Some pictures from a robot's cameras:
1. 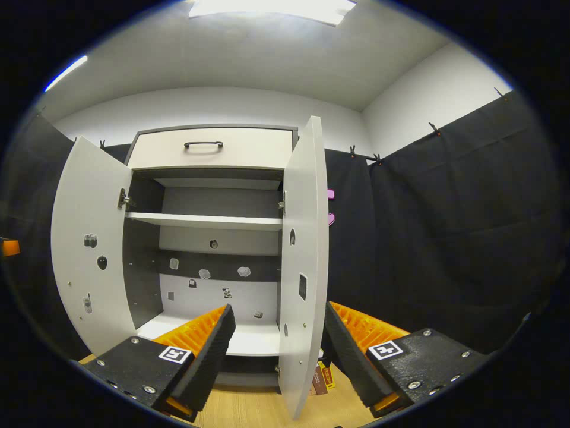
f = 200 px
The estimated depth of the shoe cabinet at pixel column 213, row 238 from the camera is 28 inches.
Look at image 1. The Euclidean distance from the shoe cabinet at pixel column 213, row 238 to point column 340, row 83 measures 95 inches.
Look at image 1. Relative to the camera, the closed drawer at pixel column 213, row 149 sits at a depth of 20 inches.
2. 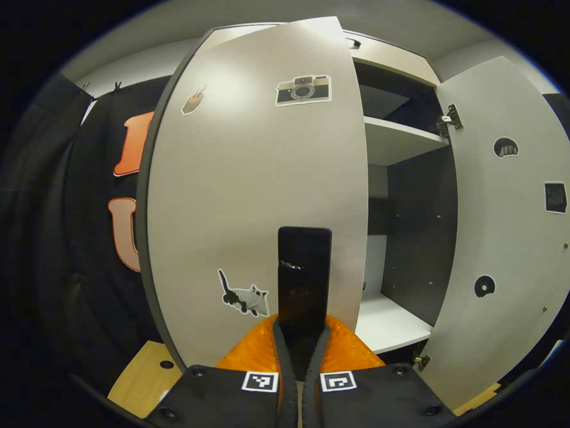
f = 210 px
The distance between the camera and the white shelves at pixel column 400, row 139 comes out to 14 inches.
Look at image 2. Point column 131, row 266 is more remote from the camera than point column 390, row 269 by 4 inches.
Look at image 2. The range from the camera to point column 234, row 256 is 9 inches.
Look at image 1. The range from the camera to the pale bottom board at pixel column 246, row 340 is 21 inches.
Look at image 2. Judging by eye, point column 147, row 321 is 26 inches from the camera.
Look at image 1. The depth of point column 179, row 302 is 25 inches.
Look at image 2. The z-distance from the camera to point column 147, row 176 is 9 inches.
